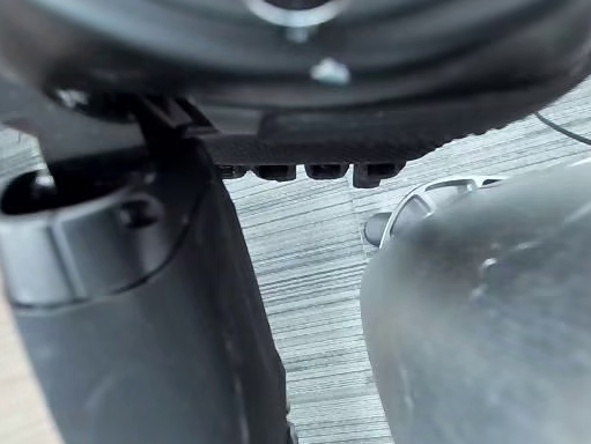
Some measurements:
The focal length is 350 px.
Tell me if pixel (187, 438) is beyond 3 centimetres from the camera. Yes.
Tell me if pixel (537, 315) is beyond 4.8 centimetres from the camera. Yes.
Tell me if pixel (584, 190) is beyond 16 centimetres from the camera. No.
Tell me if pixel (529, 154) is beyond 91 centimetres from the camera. No.
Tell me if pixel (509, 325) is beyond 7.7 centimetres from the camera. Yes.
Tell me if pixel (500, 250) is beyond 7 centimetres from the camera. Yes.
